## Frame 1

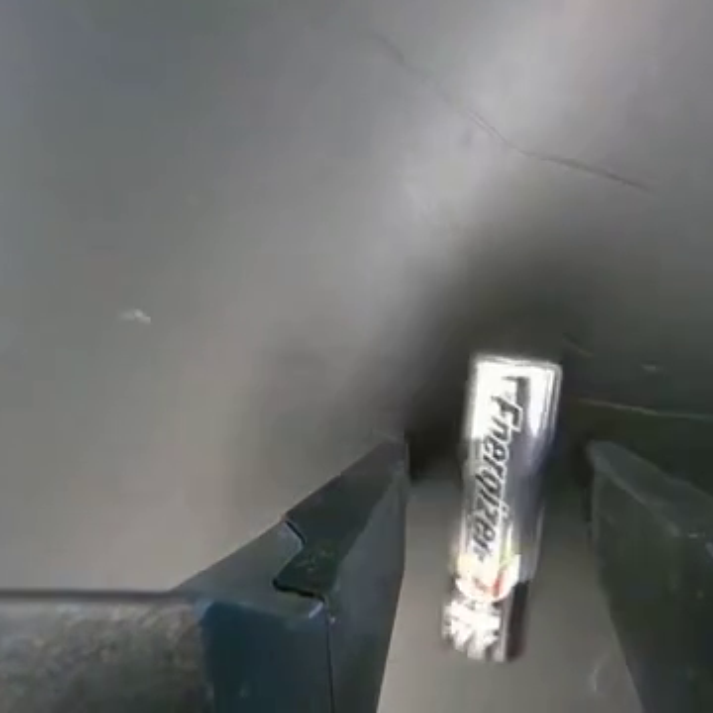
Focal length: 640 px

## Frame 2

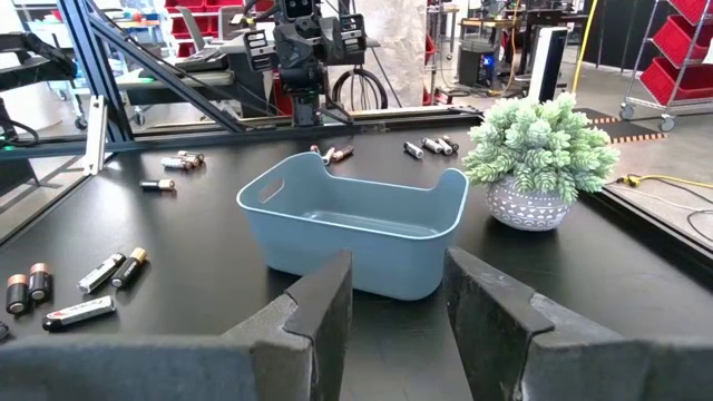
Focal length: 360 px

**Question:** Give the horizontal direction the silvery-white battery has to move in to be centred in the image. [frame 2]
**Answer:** right

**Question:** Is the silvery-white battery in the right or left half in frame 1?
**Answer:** right

